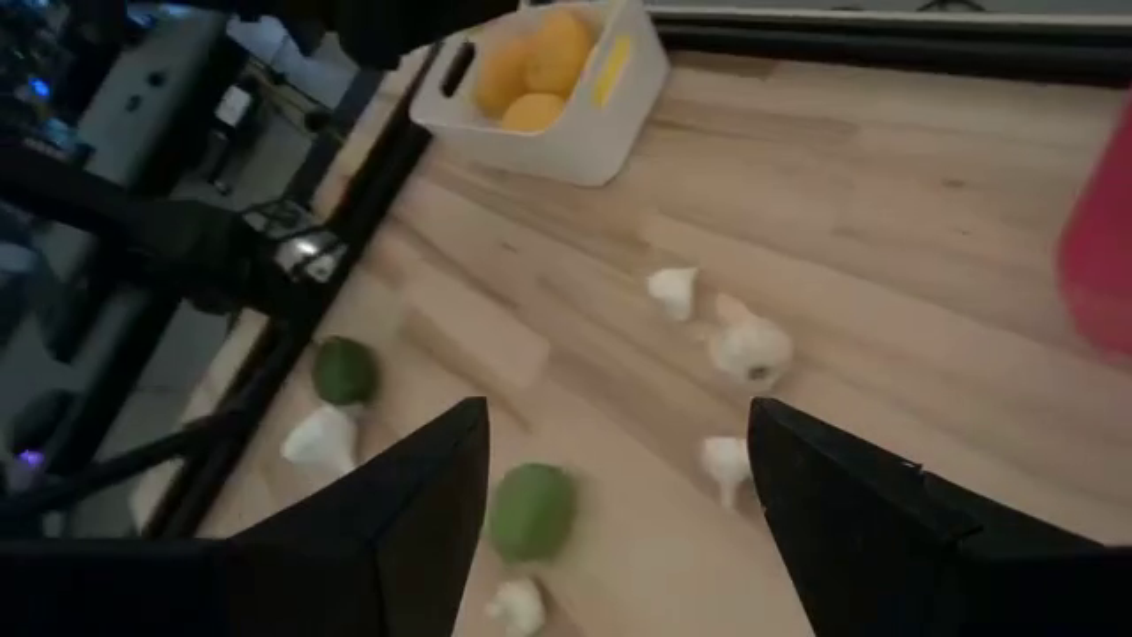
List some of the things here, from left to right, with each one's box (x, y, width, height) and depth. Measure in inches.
1. white garlic bulb: [281, 405, 78, 69], 18.8 in
2. green avocado: [311, 336, 68, 71], 19.6 in
3. white plastic basket: [410, 0, 259, 186], 16.3 in
4. orange fruit: [474, 39, 55, 80], 19.5 in
5. green avocado: [488, 464, 89, 100], 13.3 in
6. orange fruit: [501, 94, 63, 39], 17.5 in
7. orange fruit: [525, 9, 69, 88], 17.9 in
8. white garlic bulb: [646, 267, 53, 55], 13.9 in
9. white garlic bulb: [700, 437, 52, 73], 11.6 in
10. white garlic bulb: [708, 295, 86, 100], 11.6 in

